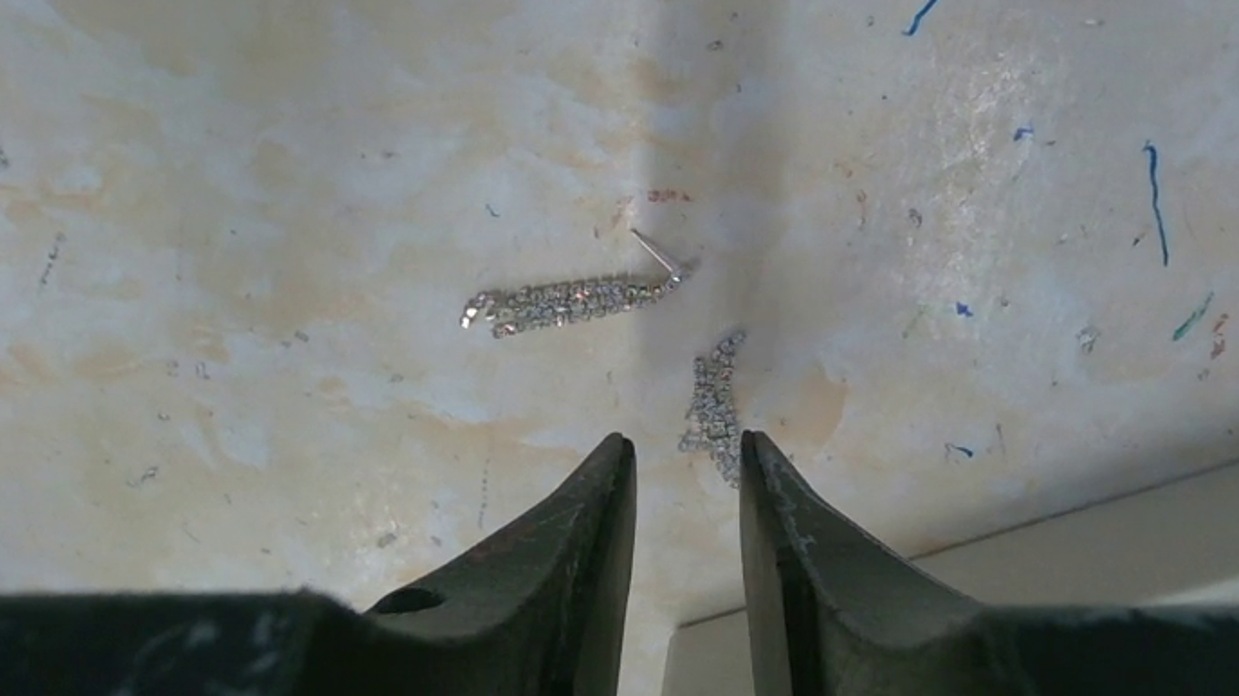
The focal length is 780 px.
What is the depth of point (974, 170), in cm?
14.2
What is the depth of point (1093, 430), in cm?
16.5
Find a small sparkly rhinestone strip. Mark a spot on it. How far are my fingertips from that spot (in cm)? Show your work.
Where the fingertips would meet: pixel (686, 448), depth ≈ 14.9 cm
Small sparkly rhinestone strip: pixel (540, 307), depth ≈ 16.2 cm
Forward = object depth − fingertip depth = 16.2 − 14.9 = 1.3 cm
Right of the fingertips ≈ -3.1 cm
Down from the fingertips ≈ -2.7 cm
Distance = √(forward² + right² + down²) = √(1.3² + (-3.1)² + (-2.7)²) = 4.3 cm
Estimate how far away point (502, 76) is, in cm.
14.1
